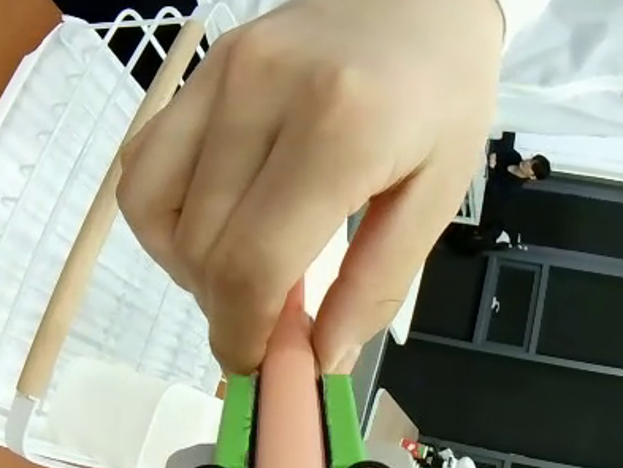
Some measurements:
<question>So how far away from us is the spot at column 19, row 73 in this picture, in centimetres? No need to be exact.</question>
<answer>36 cm</answer>
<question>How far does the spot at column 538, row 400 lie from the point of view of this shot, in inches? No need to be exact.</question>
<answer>170 in</answer>
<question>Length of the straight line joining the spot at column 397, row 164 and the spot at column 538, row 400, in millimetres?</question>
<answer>4758 mm</answer>
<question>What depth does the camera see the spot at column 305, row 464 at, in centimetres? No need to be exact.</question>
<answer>10 cm</answer>
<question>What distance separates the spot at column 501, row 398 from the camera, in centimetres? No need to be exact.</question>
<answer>442 cm</answer>
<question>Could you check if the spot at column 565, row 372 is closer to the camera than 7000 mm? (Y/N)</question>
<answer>Y</answer>
